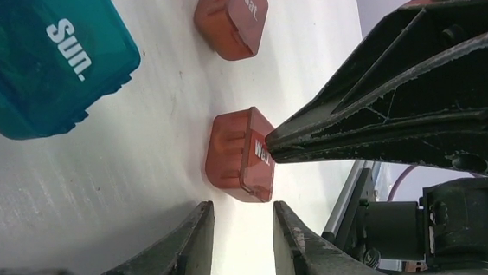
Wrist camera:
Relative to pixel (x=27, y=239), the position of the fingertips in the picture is higher.
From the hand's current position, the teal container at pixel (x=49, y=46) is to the left.
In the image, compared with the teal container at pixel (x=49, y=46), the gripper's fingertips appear lower.
